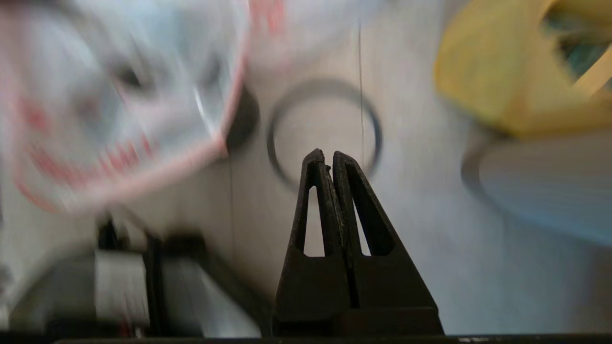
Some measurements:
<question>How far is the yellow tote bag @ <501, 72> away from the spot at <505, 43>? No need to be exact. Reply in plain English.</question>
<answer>I'd say 0.05 metres.</answer>
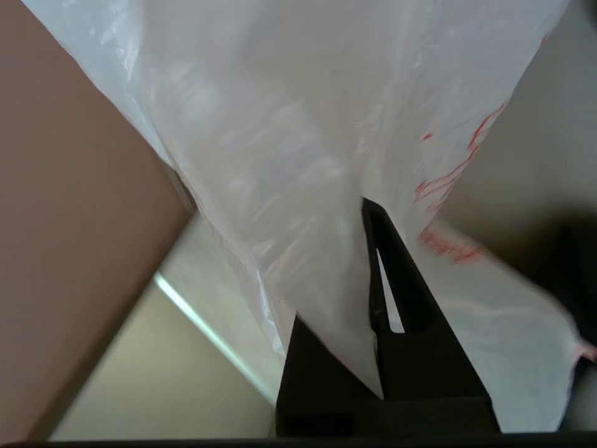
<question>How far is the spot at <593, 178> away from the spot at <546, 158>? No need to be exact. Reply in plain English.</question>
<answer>I'd say 0.06 metres.</answer>
